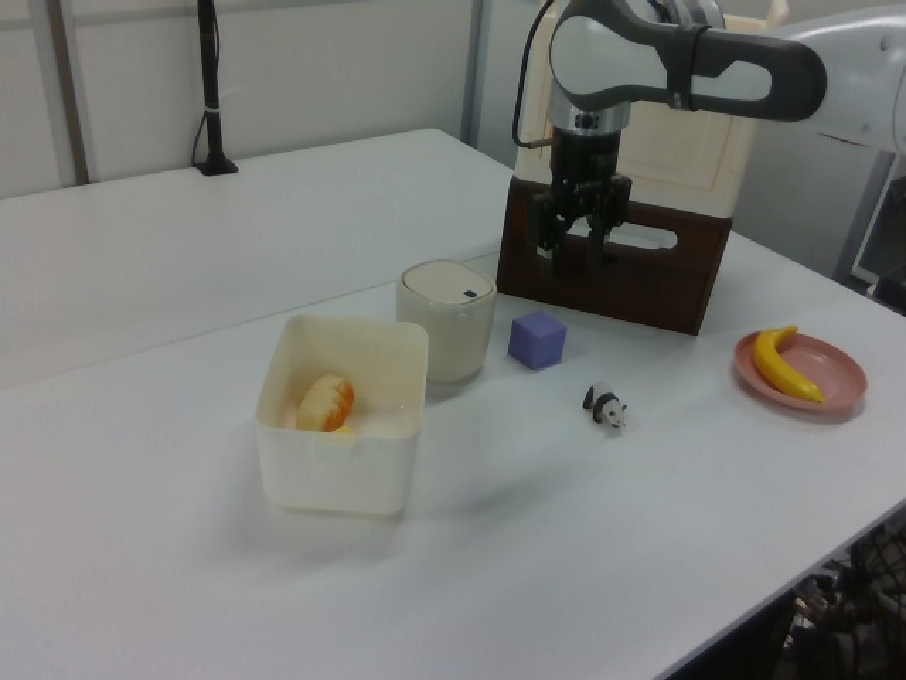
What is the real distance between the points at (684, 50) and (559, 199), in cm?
27.9
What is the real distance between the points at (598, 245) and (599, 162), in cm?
13.1
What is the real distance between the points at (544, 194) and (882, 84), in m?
0.39
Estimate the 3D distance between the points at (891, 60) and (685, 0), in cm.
22.2
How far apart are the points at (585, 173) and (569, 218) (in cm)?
5.8
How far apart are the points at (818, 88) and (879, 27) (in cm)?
5.8
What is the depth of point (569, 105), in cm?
89.4
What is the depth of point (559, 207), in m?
0.96
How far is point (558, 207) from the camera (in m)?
0.97
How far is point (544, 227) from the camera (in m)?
0.95
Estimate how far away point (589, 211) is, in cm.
98.6
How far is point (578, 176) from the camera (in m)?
0.93
